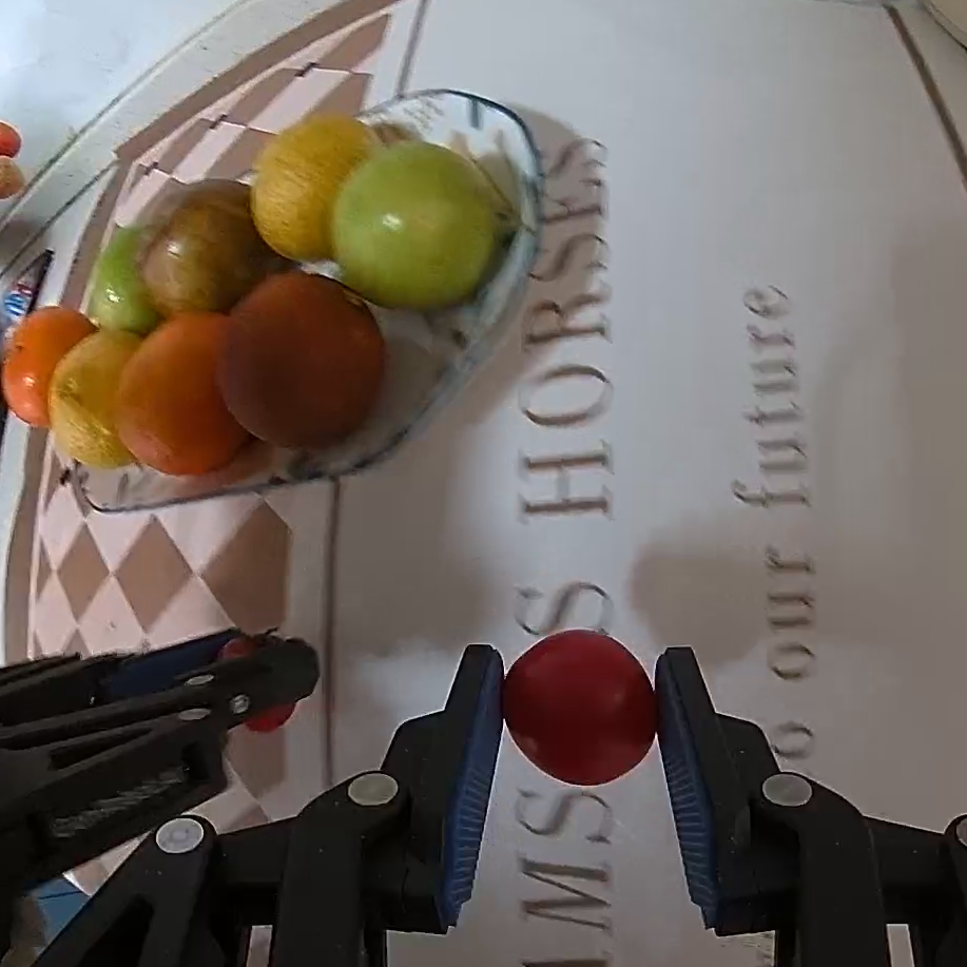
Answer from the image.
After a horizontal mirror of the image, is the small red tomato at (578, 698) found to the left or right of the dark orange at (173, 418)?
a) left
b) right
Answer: a
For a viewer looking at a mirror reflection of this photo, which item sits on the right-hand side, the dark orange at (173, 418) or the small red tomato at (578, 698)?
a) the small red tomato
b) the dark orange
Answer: b
